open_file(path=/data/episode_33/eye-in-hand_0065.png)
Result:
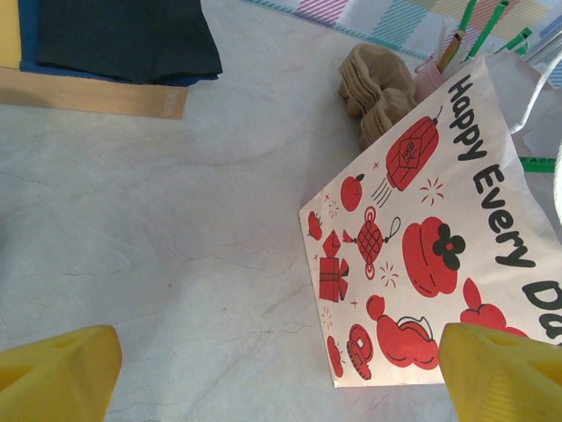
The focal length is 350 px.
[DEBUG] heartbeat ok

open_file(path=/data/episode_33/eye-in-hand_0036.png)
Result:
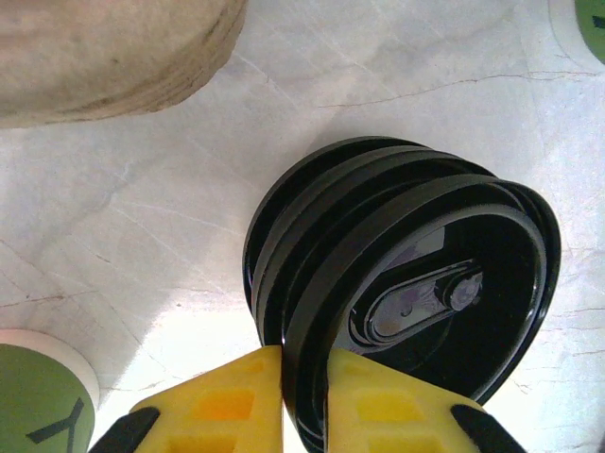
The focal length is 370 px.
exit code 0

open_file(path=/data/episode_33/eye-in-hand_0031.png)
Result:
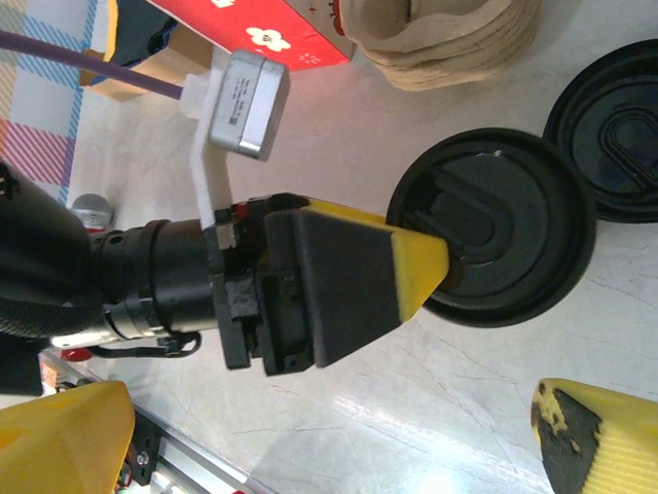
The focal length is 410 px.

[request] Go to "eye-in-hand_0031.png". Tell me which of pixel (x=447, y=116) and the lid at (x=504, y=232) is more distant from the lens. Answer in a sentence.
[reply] Pixel (x=447, y=116) is further away.
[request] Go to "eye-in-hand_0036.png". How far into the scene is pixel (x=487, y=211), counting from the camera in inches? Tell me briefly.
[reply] 3.4in from the camera.
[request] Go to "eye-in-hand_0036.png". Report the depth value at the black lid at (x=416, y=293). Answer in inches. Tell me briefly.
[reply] Around 4.3in.
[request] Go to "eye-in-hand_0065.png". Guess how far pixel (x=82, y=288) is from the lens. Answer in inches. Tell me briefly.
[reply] Close to 12.4in.
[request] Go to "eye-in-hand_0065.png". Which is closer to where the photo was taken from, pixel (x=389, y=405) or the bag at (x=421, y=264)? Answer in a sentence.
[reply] The bag at (x=421, y=264) is in front.
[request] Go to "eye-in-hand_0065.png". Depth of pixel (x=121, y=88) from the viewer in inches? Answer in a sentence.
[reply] The camera is 14.6in from pixel (x=121, y=88).
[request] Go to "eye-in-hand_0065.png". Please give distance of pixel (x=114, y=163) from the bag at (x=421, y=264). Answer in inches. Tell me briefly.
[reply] About 12.8in apart.
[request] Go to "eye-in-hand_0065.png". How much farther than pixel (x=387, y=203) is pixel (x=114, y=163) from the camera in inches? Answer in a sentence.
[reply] My estimate is 3.5in.
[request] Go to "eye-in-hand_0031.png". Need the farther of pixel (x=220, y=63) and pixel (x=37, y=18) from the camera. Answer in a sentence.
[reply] Pixel (x=37, y=18) is farther.
